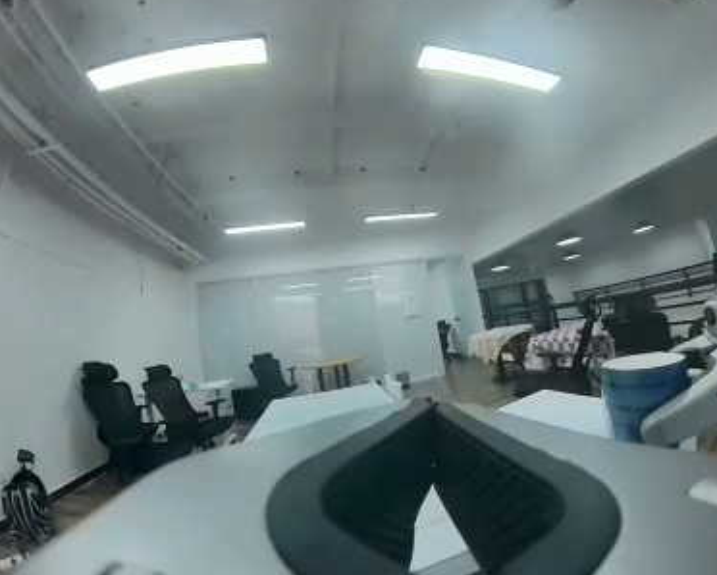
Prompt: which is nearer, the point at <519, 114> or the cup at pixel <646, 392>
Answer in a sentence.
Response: In this photo, of the point at <519, 114> and the cup at pixel <646, 392>, the one closer to the camera is the cup at pixel <646, 392>.

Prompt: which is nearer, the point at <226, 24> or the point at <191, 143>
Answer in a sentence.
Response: In this photo, of the point at <226, 24> and the point at <191, 143>, the one closer to the camera is the point at <226, 24>.

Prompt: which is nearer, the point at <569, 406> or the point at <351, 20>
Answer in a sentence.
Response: In this photo, of the point at <569, 406> and the point at <351, 20>, the one closer to the camera is the point at <569, 406>.

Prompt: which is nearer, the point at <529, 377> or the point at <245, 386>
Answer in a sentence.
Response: In this photo, of the point at <529, 377> and the point at <245, 386>, the one closer to the camera is the point at <529, 377>.

